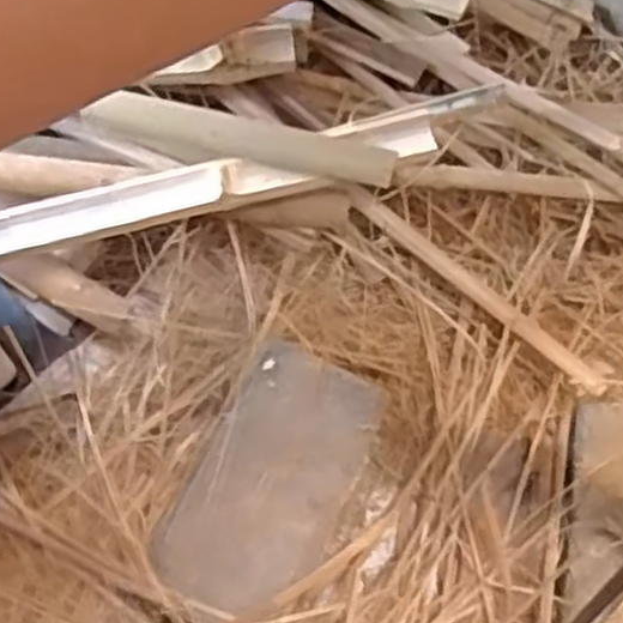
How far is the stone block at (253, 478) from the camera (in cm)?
66.2
